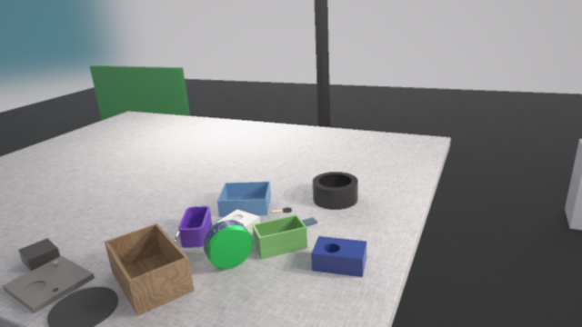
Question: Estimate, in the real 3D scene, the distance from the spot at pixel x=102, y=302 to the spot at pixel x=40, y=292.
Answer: ~11.4 centimeters.

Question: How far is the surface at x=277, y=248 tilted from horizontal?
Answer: ~90 deg.

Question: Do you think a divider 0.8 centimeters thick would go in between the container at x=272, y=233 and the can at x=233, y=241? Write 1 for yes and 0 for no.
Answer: 1

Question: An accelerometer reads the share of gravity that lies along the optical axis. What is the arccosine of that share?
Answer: ~68 deg.

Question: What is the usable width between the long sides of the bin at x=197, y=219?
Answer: ~4.2 centimeters.

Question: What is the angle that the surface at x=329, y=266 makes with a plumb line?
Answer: ~0 deg.

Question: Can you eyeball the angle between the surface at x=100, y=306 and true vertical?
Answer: ~90 deg.

